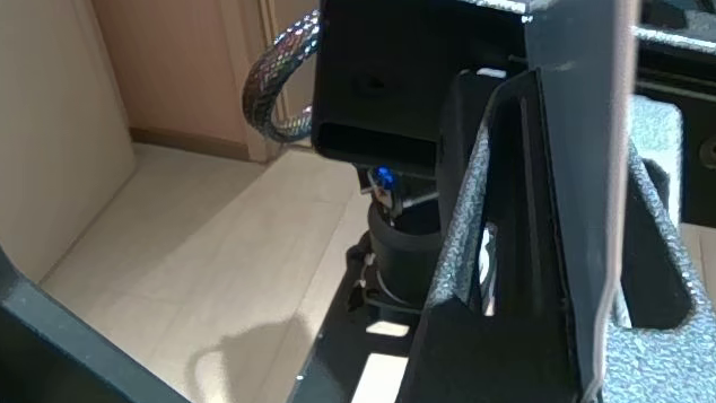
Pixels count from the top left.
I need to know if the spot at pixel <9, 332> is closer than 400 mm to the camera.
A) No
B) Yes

B

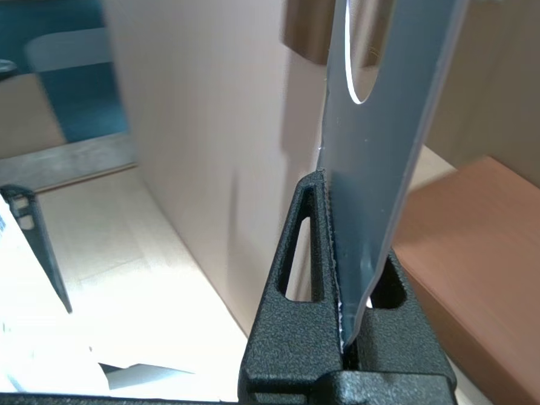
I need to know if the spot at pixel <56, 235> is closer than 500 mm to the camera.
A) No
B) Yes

A

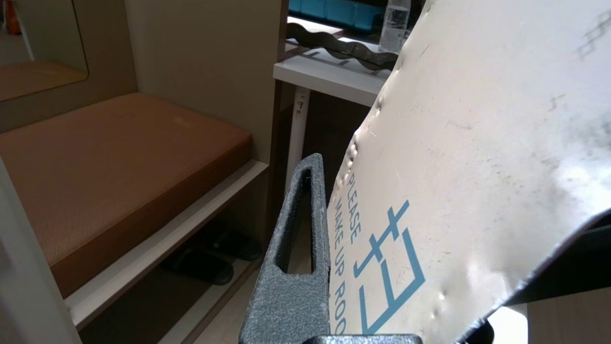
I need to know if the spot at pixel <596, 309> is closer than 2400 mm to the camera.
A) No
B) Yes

B

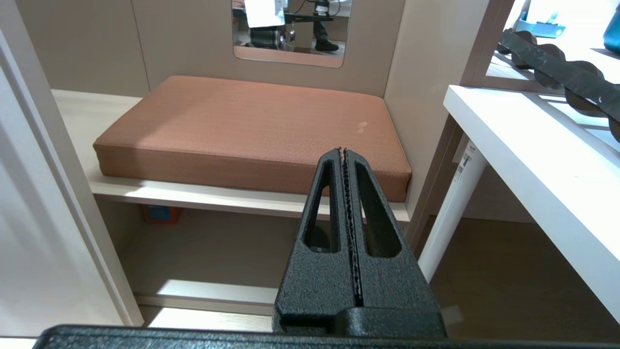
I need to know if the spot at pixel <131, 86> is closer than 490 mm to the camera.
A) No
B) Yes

A

